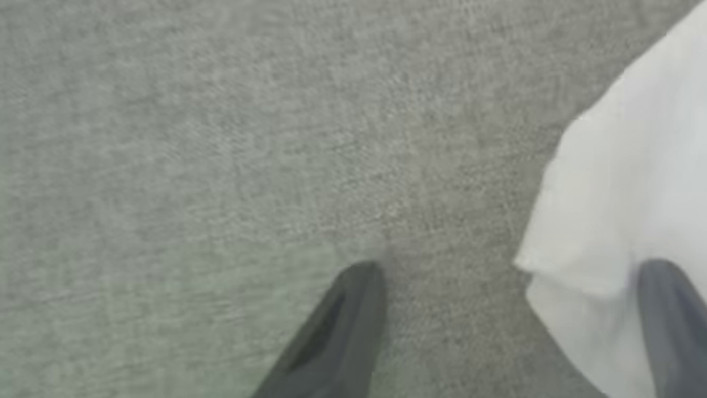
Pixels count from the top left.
* **farthest of point (130, 214) and point (603, 309):** Point (130, 214).
* **point (51, 279) distance from lens:** 13 cm.
* **point (639, 142) → point (130, 214) length:** 9 cm.
* **depth at point (310, 143):** 12 cm.
* **camera depth of point (623, 114):** 10 cm.
* **point (639, 142) z-depth:** 10 cm.
* **point (359, 57) camera depth:** 12 cm.
* **point (310, 143) / point (51, 279) distance:** 5 cm.
